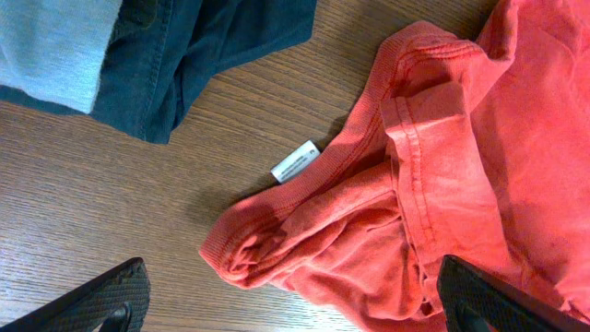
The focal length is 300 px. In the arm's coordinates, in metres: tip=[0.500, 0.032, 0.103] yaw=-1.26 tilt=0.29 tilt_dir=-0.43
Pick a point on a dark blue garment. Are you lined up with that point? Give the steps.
Dark blue garment: at (206, 36)
Where the gripper would land: (263, 178)
Error right in the image ≈ -0.029 m
Error up in the image ≈ 0.081 m
Image right, in the arm's axes = (cos(yaw), sin(yaw)) = (cos(-1.26), sin(-1.26)) = (0.306, -0.952)
Image up, in the arm's axes = (-sin(yaw), cos(yaw)) = (0.952, 0.306)
Move = error right × image right + error up × image up = -0.029 × (0.306, -0.952) + 0.081 × (0.952, 0.306) = (0.068, 0.052) m
New position = tip + move = (0.500, 0.032) + (0.068, 0.052) = (0.568, 0.084) m
Length of the move = √(0.068² + 0.052²) = 0.086 m
Lined up (within 0.02 m)? 0.086 ≥ 0.02, so no
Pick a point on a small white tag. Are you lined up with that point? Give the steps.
Small white tag: at (286, 171)
Where the gripper would land: (263, 178)
Error right in the image ≈ 0.015 m
Error up in the image ≈ 0.005 m
Image right, in the arm's axes = (cos(yaw), sin(yaw)) = (cos(-1.26), sin(-1.26)) = (0.306, -0.952)
Image up, in the arm's axes = (-sin(yaw), cos(yaw)) = (0.952, 0.306)
Move = error right × image right + error up × image up = 0.015 × (0.306, -0.952) + 0.005 × (0.952, 0.306) = (0.009, -0.013) m
New position = tip + move = (0.500, 0.032) + (0.009, -0.013) = (0.509, 0.019) m
Length of the move = √(0.009² + (-0.013)²) = 0.016 m
Lined up (within 0.02 m)? 0.016 < 0.02, so yes
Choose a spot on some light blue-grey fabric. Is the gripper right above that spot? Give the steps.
Light blue-grey fabric: at (56, 31)
Where the gripper would land: (263, 178)
Error right in the image ≈ -0.074 m
Error up in the image ≈ 0.074 m
Image right, in the arm's axes = (cos(yaw), sin(yaw)) = (cos(-1.26), sin(-1.26)) = (0.306, -0.952)
Image up, in the arm's axes = (-sin(yaw), cos(yaw)) = (0.952, 0.306)
Move = error right × image right + error up × image up = -0.074 × (0.306, -0.952) + 0.074 × (0.952, 0.306) = (0.048, 0.093) m
New position = tip + move = (0.500, 0.032) + (0.048, 0.093) = (0.548, 0.125) m
Length of the move = √(0.048² + 0.093²) = 0.105 m
Lined up (within 0.02 m)? 0.105 ≥ 0.02, so no
